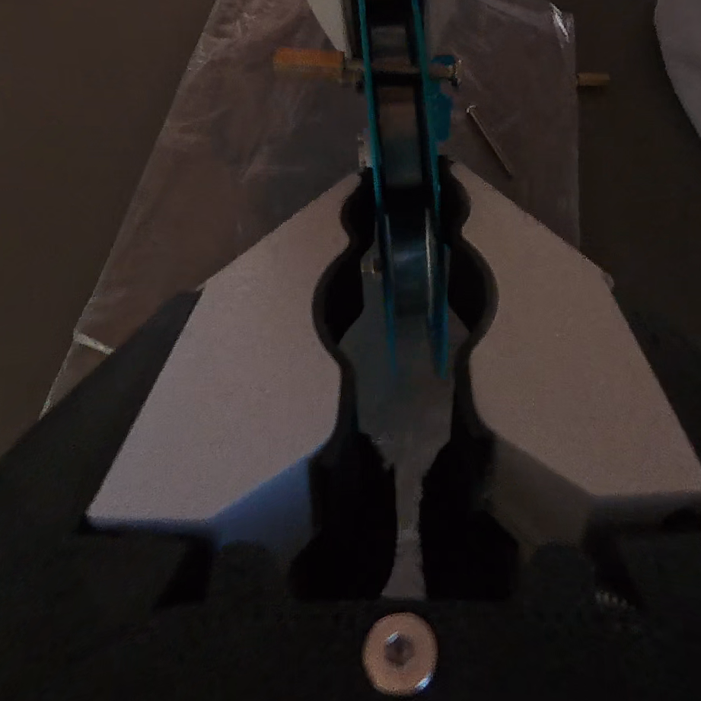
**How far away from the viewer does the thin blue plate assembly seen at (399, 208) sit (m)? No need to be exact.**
Approximately 0.13 meters.

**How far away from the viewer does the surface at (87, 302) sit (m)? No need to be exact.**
Approximately 0.22 meters.

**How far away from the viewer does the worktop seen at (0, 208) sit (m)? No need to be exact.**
Approximately 0.23 meters.

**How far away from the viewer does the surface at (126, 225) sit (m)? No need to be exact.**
Approximately 0.23 meters.

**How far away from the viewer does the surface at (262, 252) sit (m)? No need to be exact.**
Approximately 0.10 meters.

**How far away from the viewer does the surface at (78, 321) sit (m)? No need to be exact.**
Approximately 0.22 meters.

